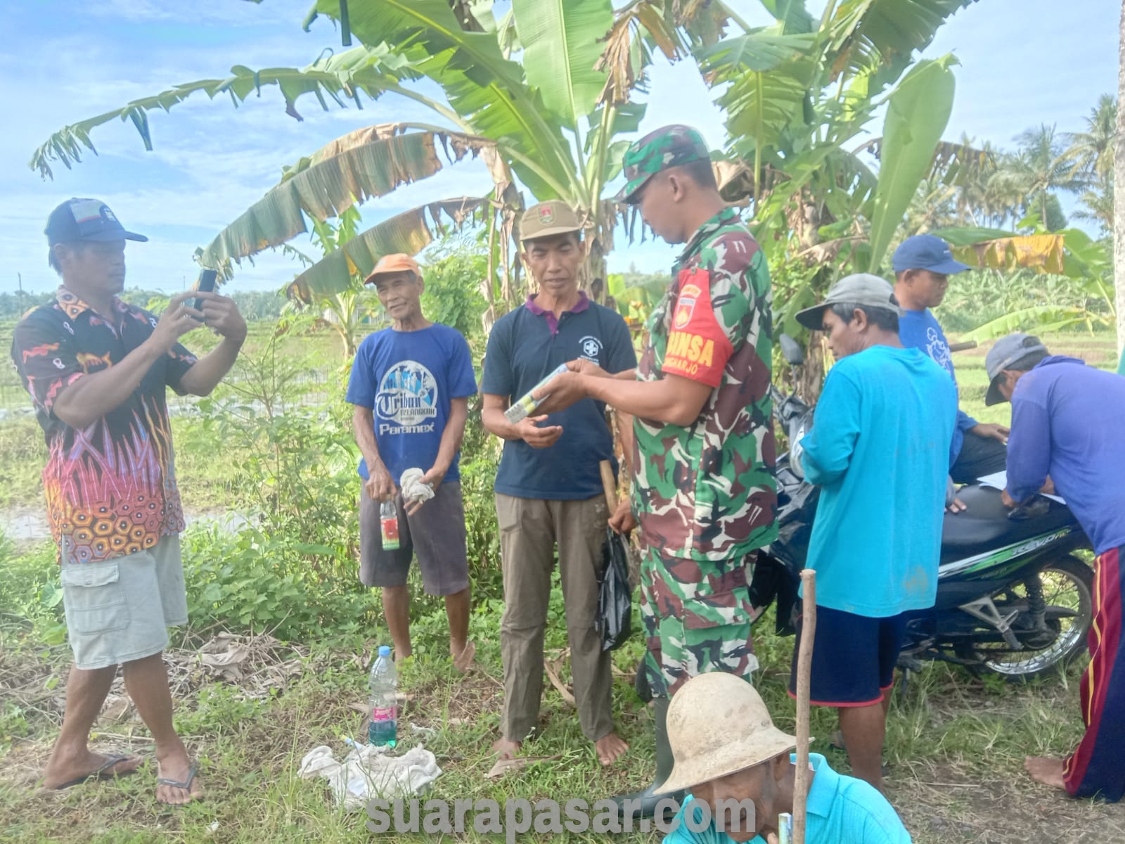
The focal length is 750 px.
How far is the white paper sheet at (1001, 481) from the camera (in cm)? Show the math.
Edges: (976, 479), (1063, 499)
Physical span ≈ 38.0 cm
Apparent span = √((1063 − 976)² + (499 − 479)²) = 89 px
Depth = focal length × physical span / apparent span = 750 × 38.0 / 89 = 320.2 cm
